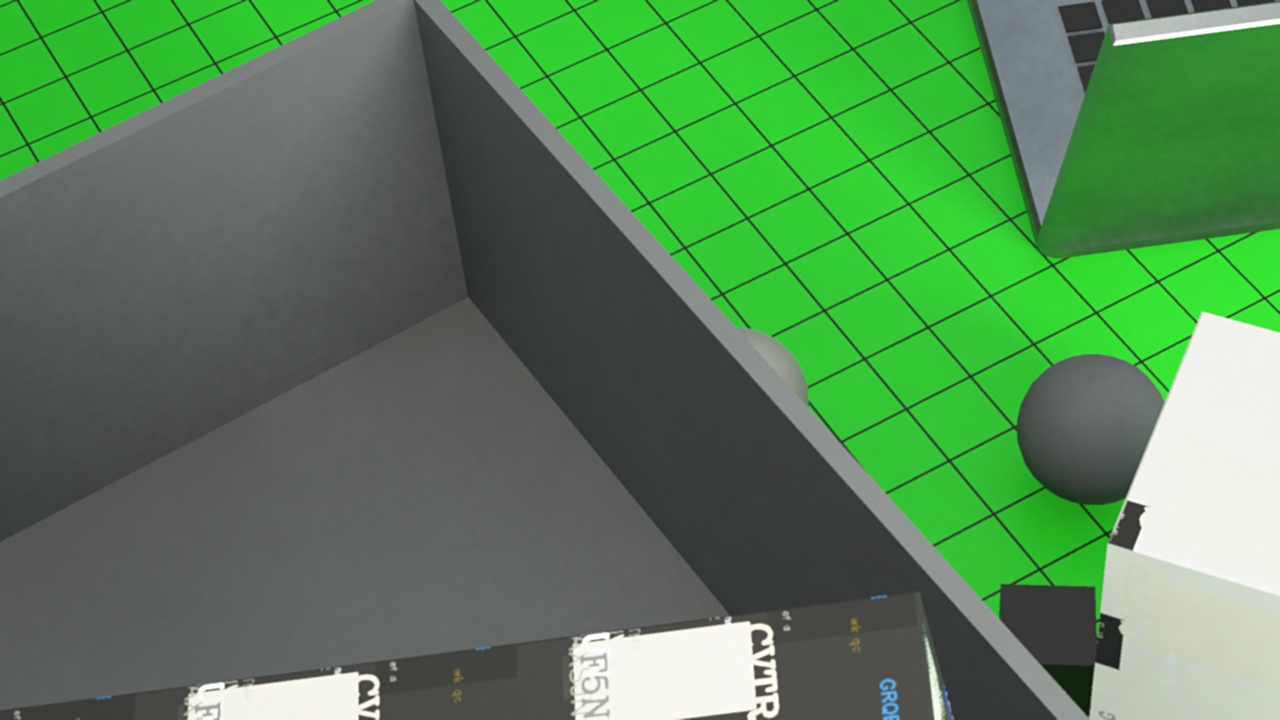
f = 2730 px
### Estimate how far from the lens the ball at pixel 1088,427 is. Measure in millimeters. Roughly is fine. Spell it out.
Nine hundred ninety-six millimetres

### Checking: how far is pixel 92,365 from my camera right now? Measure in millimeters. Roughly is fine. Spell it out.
One thousand twenty-four millimetres

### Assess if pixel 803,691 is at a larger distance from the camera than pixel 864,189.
No

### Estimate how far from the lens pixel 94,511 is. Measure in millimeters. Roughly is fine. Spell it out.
One thousand sixty-five millimetres

